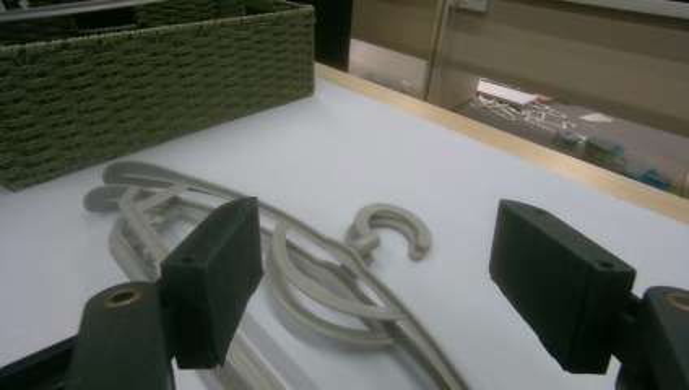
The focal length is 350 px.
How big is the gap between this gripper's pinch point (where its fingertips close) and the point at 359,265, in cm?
14.7

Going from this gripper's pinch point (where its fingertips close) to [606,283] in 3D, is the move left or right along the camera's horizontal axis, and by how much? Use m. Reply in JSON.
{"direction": "right", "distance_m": 0.041}

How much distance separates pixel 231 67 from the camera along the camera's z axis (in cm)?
42.1

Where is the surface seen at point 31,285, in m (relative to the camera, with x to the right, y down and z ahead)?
(-0.218, 0.063, 0.245)

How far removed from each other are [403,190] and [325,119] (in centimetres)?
17.3

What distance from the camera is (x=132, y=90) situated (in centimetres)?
35.6

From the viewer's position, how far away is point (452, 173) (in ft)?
1.254

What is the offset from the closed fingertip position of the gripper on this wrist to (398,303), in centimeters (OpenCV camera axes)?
(2.6, 6.1, 10.9)

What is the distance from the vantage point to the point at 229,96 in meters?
0.437

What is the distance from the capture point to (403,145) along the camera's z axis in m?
0.424

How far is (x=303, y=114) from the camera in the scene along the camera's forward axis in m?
0.479

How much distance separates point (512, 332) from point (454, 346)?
0.044 metres

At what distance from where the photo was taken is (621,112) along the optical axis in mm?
1347

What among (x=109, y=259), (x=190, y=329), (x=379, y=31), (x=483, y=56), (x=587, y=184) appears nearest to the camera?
(x=190, y=329)

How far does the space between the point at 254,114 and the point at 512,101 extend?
2.196 m

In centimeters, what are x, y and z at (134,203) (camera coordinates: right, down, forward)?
(-16.3, 0.7, 27.4)

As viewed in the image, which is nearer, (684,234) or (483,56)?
(684,234)

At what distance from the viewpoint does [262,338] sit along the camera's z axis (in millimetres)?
221

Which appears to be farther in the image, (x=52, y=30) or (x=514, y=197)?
(x=52, y=30)

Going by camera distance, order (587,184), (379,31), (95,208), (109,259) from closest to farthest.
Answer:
(109,259), (95,208), (587,184), (379,31)

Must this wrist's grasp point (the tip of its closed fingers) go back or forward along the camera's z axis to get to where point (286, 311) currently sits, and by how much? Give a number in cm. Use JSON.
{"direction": "forward", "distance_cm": 12.6}

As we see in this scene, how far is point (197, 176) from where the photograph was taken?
35.7cm

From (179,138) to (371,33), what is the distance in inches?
70.03

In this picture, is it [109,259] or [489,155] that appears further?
[489,155]

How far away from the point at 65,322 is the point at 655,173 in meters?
2.126

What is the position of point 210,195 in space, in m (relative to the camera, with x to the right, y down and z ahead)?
(-0.124, 0.001, 0.328)

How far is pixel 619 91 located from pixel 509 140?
1.201 m
